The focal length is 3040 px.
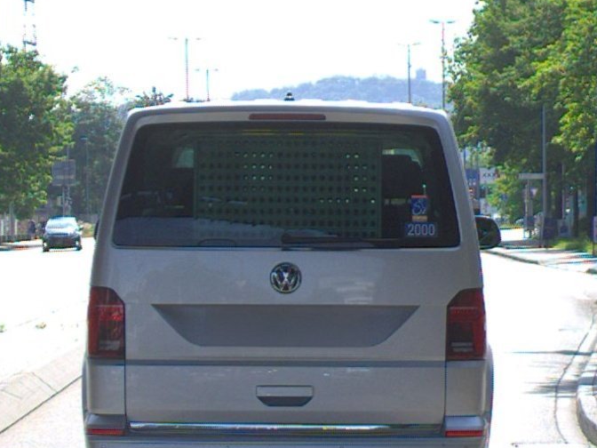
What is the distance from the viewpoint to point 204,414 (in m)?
12.8

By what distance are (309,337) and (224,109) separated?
3.64 ft

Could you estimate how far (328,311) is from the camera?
41.9ft

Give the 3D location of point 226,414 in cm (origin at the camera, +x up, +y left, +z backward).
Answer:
(-79, 30, -1276)

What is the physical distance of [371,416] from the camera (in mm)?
12761

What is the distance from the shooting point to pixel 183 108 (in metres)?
12.9

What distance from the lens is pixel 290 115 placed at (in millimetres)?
12845

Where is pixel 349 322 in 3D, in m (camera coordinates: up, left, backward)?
(-0.41, -0.22, -12.78)

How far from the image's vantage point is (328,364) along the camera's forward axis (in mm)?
12750

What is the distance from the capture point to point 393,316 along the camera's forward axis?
42.0ft

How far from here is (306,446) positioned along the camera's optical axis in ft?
41.6

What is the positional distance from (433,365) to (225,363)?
0.87 m

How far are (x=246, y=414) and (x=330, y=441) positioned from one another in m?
0.37

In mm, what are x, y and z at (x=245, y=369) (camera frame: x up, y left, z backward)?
(-606, 224, -12788)

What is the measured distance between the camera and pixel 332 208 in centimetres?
1290

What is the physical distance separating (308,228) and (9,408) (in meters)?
7.86
